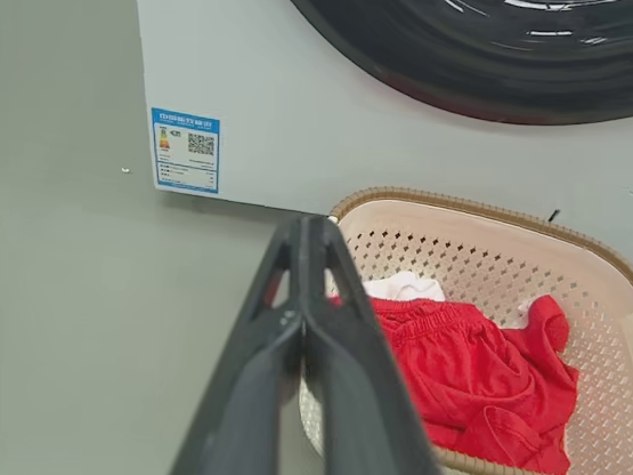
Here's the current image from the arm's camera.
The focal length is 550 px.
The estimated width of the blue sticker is 0.07 m.
